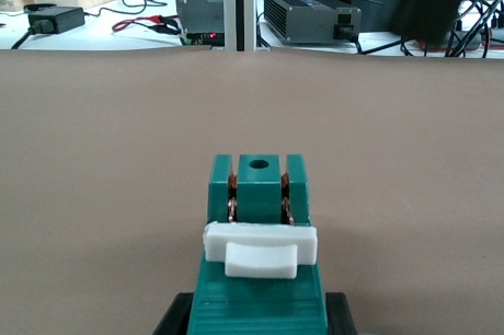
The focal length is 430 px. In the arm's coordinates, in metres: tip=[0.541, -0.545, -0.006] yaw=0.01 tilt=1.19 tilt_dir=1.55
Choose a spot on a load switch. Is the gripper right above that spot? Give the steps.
Load switch: pixel (256, 314)
Spot straight below the gripper: (262, 315)
Gap right in the picture ≈ 0.000 m
Gap up in the picture ≈ -0.024 m
Picture right, in the arm's axes = (cos(yaw), sin(yaw)) = (cos(0.01), sin(0.01)) = (1.000, 0.010)
Picture up, in the arm's axes = (-sin(yaw), cos(yaw)) = (-0.010, 1.000)
Move = gap right · picture right + gap up · picture up = 0.000 · (1.000, 0.010) + (-0.024) · (-0.010, 1.000) = (0.000, -0.024) m
Goal = tip + move = (0.541, -0.545) + (0.000, -0.024) = (0.541, -0.569) m
Distance to move = √(0.000² + (-0.024)²) = 0.024 m
Lined up (within 0.02 m)? 0.024 ≥ 0.02, so no
